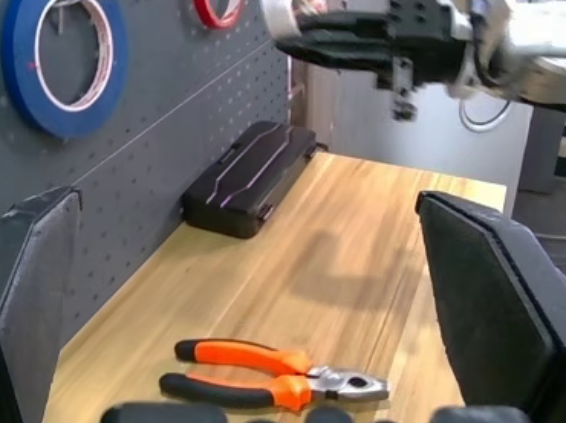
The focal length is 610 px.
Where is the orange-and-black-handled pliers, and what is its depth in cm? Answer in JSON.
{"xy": [299, 382], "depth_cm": 40.7}
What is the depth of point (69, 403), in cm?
42.5
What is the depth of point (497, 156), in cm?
104.5
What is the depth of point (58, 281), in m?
0.118
